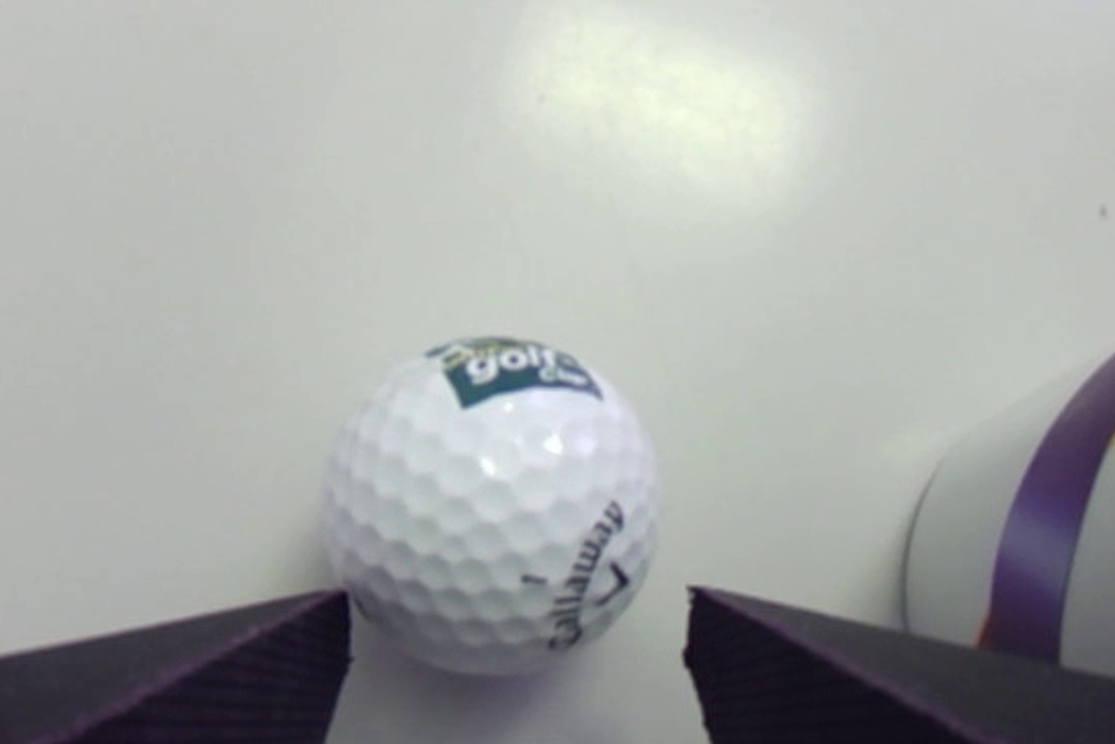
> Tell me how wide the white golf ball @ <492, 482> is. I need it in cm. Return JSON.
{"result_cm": 4.4}
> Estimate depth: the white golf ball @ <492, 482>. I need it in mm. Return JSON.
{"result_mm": 114}
